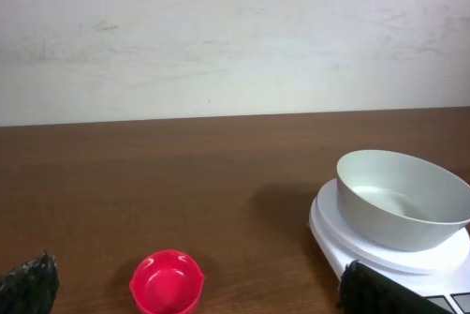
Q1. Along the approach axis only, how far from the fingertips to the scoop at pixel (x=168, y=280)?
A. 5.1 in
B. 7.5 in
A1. A

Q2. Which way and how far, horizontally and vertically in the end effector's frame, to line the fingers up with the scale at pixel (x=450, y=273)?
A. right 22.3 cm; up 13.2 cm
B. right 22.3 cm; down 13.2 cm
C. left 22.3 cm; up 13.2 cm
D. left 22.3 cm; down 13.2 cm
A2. B

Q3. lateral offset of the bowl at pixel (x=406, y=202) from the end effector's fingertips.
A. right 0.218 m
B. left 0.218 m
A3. A

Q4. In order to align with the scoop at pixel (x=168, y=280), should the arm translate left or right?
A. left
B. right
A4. A

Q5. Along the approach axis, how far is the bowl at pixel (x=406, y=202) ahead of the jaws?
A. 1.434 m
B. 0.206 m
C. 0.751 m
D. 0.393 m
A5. B

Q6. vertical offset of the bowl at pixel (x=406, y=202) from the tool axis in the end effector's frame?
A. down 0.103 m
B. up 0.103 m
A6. A

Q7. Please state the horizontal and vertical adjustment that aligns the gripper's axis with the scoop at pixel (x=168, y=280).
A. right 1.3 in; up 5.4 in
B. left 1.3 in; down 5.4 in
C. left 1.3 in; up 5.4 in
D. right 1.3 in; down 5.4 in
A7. B

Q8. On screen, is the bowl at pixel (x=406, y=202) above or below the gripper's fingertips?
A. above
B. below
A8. A

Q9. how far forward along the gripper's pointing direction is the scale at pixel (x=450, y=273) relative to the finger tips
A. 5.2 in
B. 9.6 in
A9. A

